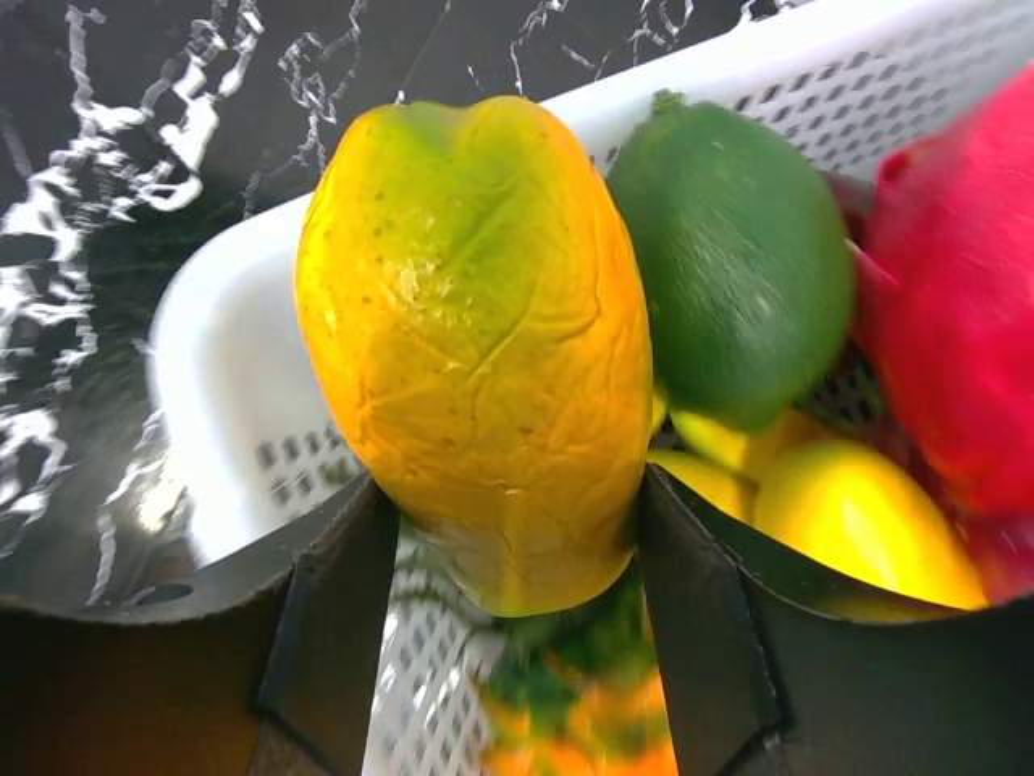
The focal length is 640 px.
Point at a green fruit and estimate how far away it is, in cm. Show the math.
Location: (734, 222)
Edge pixels: (701, 102), (777, 413)
Span in the image = sqrt((777 - 701)**2 + (413 - 102)**2) = 320 px
True span ~ 8.0 cm
Depth = focal length * true span / span in the image = 640 * 8.0 / 320 = 16.0 cm
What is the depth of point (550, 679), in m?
0.17
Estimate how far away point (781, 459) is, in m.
0.19
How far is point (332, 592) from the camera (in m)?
0.09
